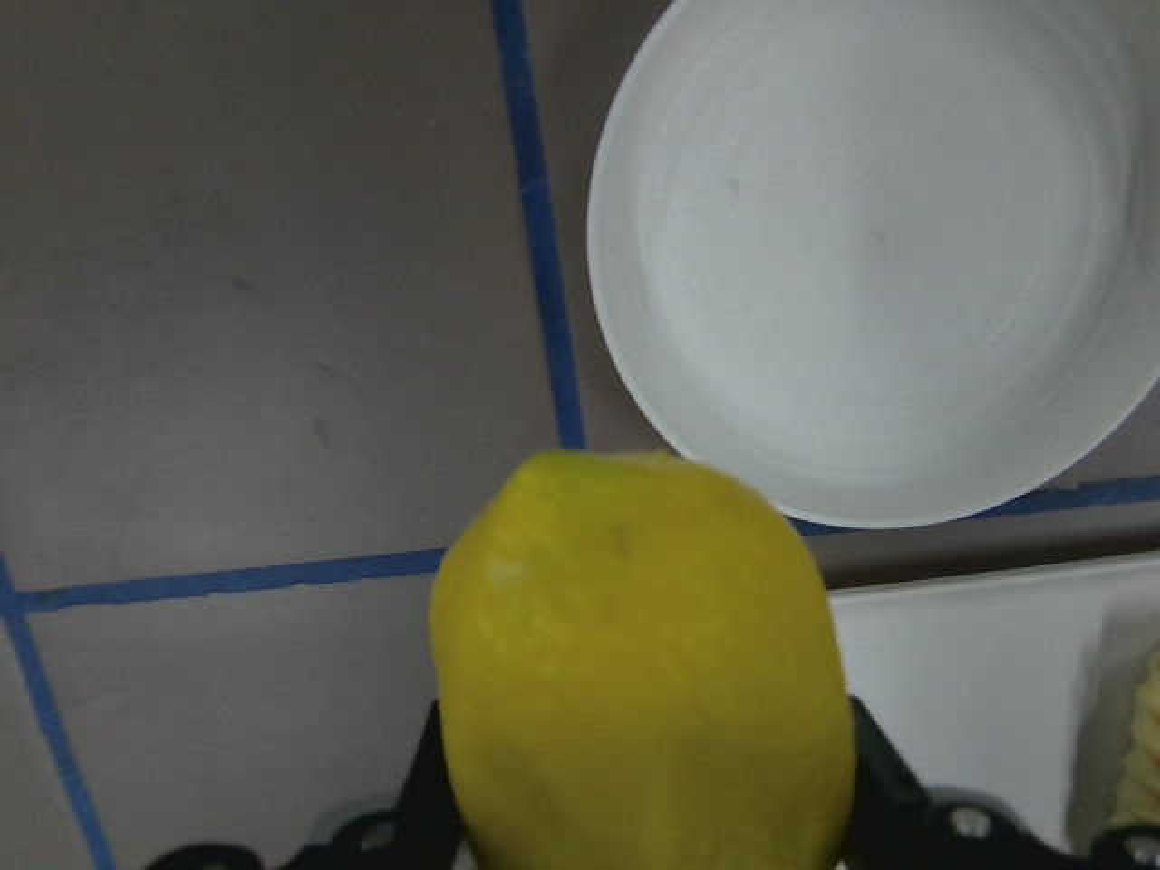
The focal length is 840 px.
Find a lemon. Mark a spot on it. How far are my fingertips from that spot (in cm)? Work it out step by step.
Where the fingertips would meet: pixel (645, 738), depth ≈ 16.0 cm
Lemon: pixel (642, 684), depth ≈ 11.9 cm
Forward = object depth − fingertip depth = 11.9 − 16.0 = -4.1 cm
Right of the fingertips ≈ -0.3 cm
Down from the fingertips ≈ -2.2 cm
Straight-line distance = √(forward² + right² + down²) = √((-4.1)² + (-0.3)² + (-2.2)²) = 4.7 cm
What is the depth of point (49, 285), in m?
0.302
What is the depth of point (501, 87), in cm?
27.9
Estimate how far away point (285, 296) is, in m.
0.302
